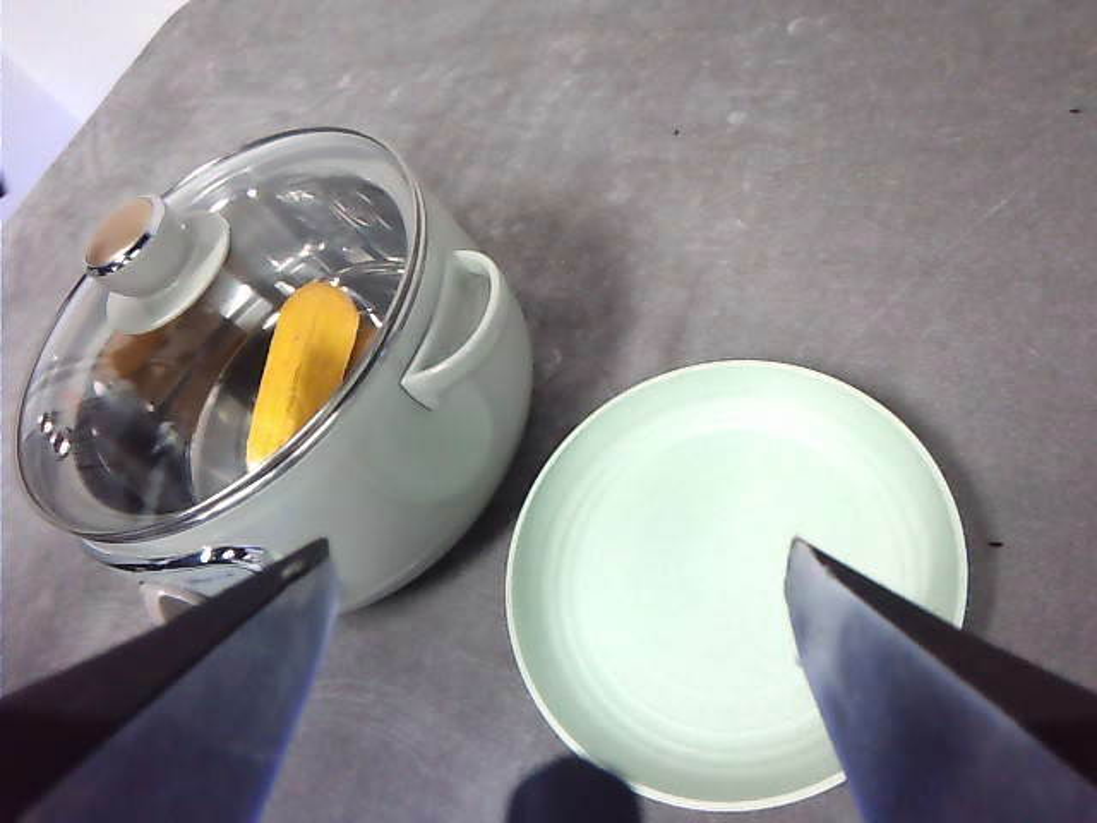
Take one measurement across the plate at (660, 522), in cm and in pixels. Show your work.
True size: about 19.7 cm
Opposite edges: (591, 758), (863, 395)
Apparent size = sqrt((863 - 591)^2 + (758 - 395)^2) = 454 px
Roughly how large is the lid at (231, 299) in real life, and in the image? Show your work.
True size: about 24.1 cm
Opposite edges: (60, 525), (358, 133)
Apparent size = sqrt((358 - 60)^2 + (525 - 133)^2) = 492 px
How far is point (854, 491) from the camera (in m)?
0.347
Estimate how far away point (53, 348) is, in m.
0.411
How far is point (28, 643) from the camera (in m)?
0.523
